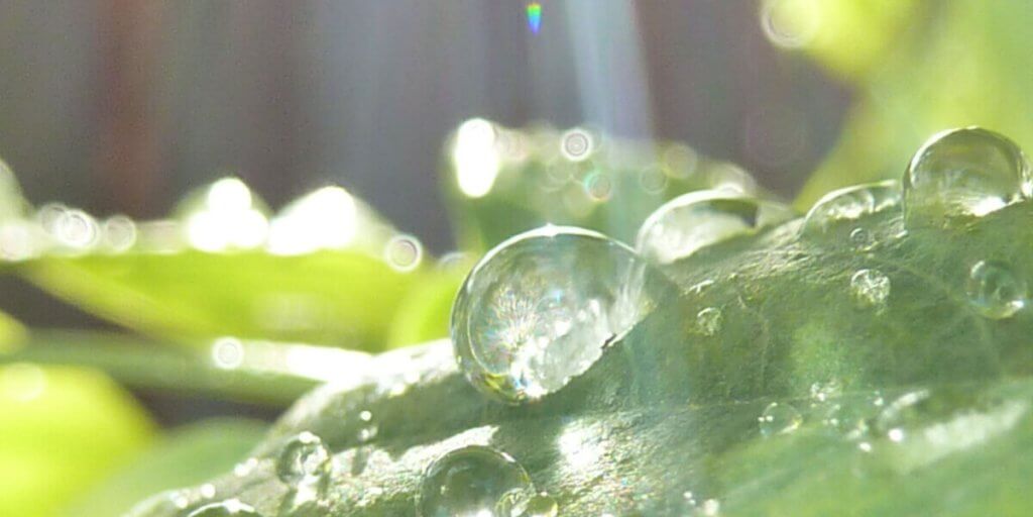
Q1. The sparkling water bead at (545, 309): less than 0.016 metres from camera? Write 1 for yes and 0 for no.
A1. 0

Q2. At what distance from the camera does pixel (856, 46) appear? Round it. Tell me briefly.
A2. About 0.06 metres from the camera.

Q3. Give the depth of the green blurred leaf at (232, 294) relative to the camera. Round it. Tell me briefly.
A3. 0.06 metres, roughly.

